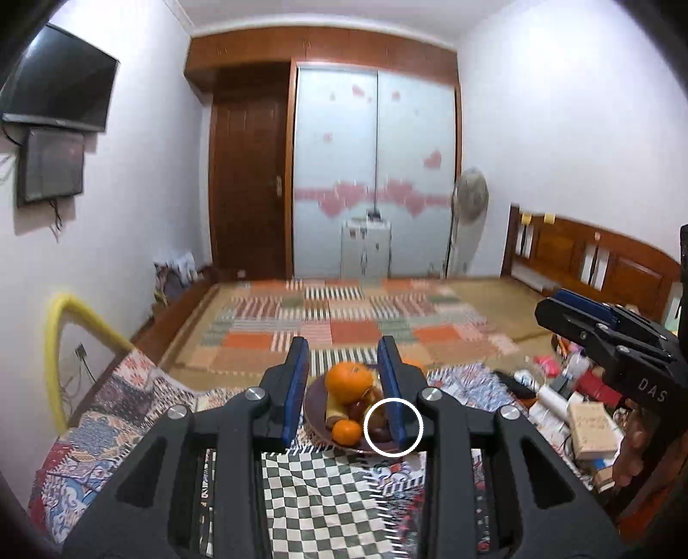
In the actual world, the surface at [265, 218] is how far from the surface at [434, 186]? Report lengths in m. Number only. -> 1.72
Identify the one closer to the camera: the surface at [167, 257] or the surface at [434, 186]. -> surface at [167, 257]
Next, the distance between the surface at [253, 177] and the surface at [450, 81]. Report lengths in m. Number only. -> 2.24
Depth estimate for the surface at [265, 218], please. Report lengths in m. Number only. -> 2.65
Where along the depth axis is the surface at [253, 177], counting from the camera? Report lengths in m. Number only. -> 2.51
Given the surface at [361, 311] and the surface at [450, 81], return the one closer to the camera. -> surface at [361, 311]
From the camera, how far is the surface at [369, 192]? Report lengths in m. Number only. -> 2.16
